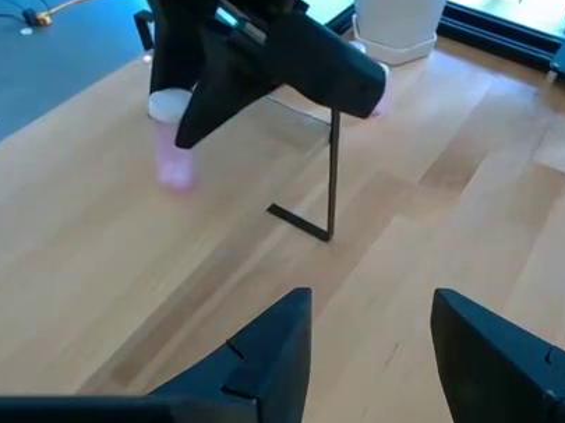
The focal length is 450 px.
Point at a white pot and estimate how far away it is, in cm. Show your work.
Pixel: (399, 7)
Endpoints: (355, 23), (437, 23)
Apparent size = 437 − 355 = 82 px
Physical size ≈ 11.8 cm
Distance = focal length × physical size ÷ apparent size = 450 × 11.8 ÷ 82 = 64.8 cm
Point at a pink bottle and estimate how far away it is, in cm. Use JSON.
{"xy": [176, 169], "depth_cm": 29.9}
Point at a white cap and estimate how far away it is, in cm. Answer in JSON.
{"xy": [166, 106], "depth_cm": 26.2}
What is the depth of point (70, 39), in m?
2.251
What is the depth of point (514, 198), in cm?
51.2
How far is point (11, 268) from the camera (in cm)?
26.8
